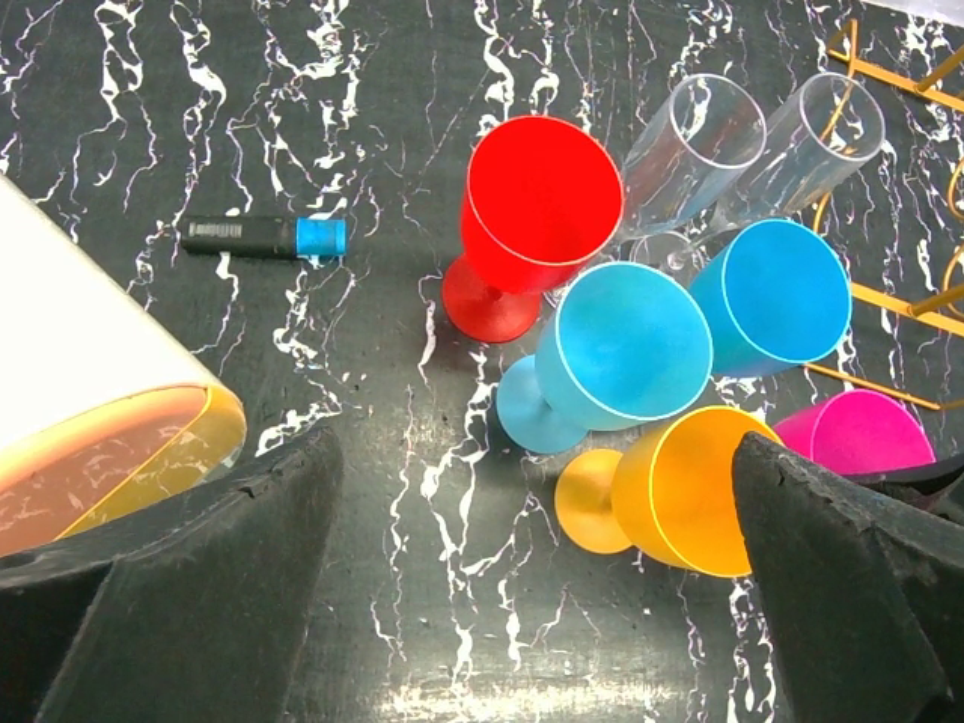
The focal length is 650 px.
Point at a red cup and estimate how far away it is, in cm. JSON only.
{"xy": [541, 210], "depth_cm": 39.2}
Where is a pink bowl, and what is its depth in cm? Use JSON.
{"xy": [856, 433], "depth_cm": 38.3}
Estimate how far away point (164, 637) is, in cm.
8.1
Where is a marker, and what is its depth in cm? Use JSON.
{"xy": [262, 237], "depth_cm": 43.9}
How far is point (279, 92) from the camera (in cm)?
48.3
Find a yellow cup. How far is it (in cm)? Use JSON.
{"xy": [648, 497], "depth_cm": 30.6}
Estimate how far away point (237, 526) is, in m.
0.10
